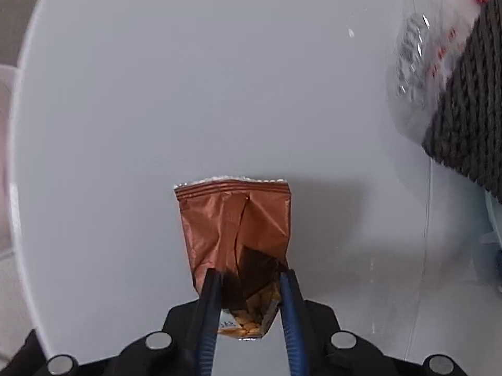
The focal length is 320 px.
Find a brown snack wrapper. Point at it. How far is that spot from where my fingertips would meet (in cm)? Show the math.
Where the fingertips would meet: at (248, 291), depth ≈ 13.1 cm
Brown snack wrapper: at (235, 222), depth ≈ 11.7 cm
Ahead = object depth − fingertip depth = 11.7 − 13.1 = -1.4 cm
Right of the fingertips ≈ -0.5 cm
Down from the fingertips ≈ -2.9 cm
Distance = √(ahead² + right² + down²) = √((-1.4)² + (-0.5)² + (-2.9)²) = 3.3 cm
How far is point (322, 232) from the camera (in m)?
0.158
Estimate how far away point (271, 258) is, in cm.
11.8
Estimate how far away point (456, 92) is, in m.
0.150
